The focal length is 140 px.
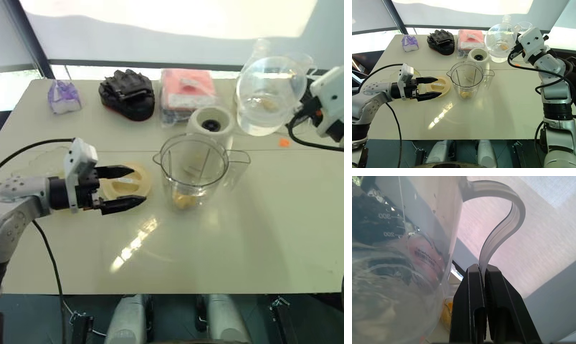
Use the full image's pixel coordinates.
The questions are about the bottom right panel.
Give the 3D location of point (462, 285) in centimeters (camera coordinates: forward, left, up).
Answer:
(7.2, 0.0, -1.3)

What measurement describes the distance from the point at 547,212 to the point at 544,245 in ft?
0.386

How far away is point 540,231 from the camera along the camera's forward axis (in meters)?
0.464

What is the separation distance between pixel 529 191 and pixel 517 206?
0.414 meters

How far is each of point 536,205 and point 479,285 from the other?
451mm

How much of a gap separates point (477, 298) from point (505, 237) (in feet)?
0.127

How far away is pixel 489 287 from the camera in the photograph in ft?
0.240

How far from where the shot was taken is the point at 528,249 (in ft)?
1.685

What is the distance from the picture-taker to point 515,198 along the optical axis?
6.9 cm

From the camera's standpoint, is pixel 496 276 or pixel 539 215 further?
pixel 539 215

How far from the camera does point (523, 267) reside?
56.6 centimetres

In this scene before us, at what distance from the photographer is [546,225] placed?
448 millimetres

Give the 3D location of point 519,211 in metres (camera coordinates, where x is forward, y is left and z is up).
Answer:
(0.073, -0.030, 0.026)

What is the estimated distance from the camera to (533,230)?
0.469 m

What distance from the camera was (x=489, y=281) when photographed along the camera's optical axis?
74 millimetres

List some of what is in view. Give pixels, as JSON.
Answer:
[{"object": "jug handle", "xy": [506, 221]}]

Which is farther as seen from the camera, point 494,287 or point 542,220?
point 542,220
